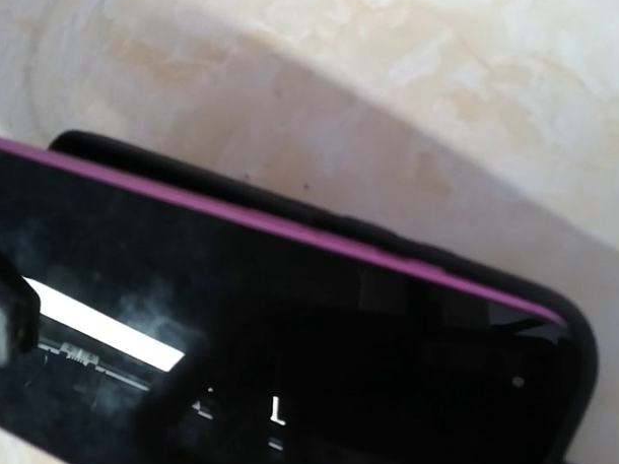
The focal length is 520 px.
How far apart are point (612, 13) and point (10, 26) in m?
0.257

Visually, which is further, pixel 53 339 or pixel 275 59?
pixel 275 59

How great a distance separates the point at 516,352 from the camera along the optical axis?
9.3 centimetres

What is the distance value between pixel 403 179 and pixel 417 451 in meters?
0.060

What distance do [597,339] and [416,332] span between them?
3.7 centimetres

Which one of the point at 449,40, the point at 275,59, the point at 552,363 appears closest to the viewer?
the point at 552,363

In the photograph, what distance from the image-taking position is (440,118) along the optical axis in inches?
4.53

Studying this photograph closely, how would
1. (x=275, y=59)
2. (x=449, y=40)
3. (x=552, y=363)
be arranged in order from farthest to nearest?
1. (x=275, y=59)
2. (x=449, y=40)
3. (x=552, y=363)

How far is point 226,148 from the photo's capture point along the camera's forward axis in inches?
5.74

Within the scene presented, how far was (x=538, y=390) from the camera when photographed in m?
0.092

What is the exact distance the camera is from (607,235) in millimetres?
95

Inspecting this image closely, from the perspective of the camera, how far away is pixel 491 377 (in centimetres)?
9.3

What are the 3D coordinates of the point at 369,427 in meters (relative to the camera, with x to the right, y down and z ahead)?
(0.012, 0.039, 0.100)

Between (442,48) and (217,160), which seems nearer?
(442,48)

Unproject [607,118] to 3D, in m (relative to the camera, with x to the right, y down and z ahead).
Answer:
(0.061, -0.023, 0.097)

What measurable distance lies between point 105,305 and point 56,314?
1.5 centimetres

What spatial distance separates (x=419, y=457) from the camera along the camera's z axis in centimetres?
9.8

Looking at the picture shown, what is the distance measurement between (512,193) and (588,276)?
23 millimetres

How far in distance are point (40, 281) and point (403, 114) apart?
0.317 ft

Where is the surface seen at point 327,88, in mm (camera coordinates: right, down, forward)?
(5, -37, 131)

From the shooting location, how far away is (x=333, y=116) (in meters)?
0.129

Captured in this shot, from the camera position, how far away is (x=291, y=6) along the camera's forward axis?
0.456 ft

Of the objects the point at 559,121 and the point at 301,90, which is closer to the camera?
the point at 559,121
